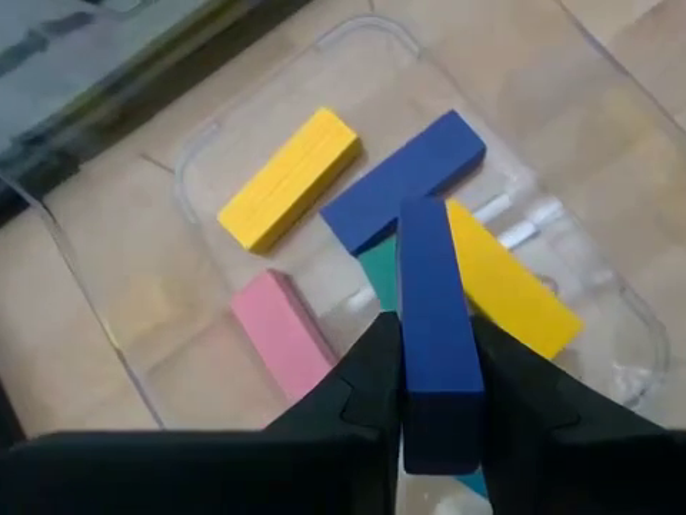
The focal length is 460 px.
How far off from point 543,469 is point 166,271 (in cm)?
21.6

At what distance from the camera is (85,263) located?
0.252 meters

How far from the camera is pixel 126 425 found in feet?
0.764

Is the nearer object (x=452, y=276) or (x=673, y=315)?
(x=452, y=276)

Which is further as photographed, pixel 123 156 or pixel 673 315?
pixel 123 156

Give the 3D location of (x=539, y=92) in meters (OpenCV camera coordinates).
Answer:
(0.092, -0.078, 0.210)

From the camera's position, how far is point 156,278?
9.48 inches

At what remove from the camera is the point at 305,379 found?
0.201 metres

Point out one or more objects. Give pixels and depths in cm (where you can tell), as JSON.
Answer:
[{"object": "yellow slab", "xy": [512, 292], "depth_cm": 18.1}, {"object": "smaller clear tray", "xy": [212, 143]}, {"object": "yellow flat bar", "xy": [289, 178], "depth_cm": 21.3}, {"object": "dark blue wooden bar", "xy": [435, 336], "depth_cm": 8.7}, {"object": "pink bar", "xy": [283, 332], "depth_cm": 20.6}]

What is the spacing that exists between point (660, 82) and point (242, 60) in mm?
205

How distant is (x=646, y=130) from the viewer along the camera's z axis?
19.5cm

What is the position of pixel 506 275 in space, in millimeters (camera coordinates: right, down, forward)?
(67, 7, 183)

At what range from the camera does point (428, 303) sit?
9.5cm

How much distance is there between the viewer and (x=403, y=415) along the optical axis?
7.9 cm

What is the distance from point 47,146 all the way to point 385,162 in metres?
0.177

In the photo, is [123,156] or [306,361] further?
[123,156]

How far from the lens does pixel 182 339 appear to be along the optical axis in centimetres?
23.2

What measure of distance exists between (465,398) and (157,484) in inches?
2.06
